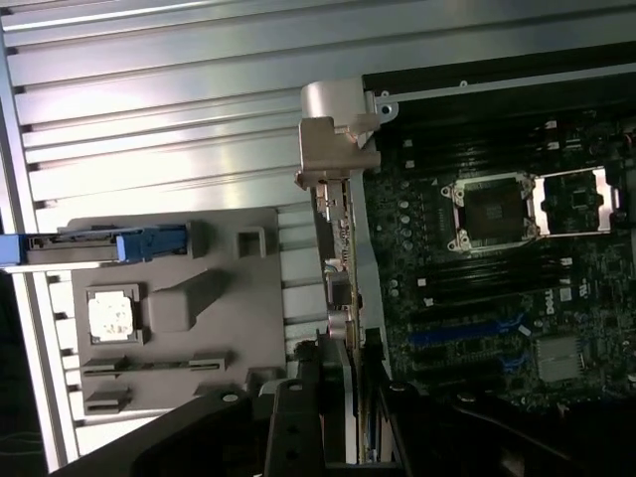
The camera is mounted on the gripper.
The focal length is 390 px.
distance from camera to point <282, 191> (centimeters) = 41.1
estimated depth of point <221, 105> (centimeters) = 40.6
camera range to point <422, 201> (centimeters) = 39.0
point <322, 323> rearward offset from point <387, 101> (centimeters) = 17.8
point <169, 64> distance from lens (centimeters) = 40.2
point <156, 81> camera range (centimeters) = 40.4
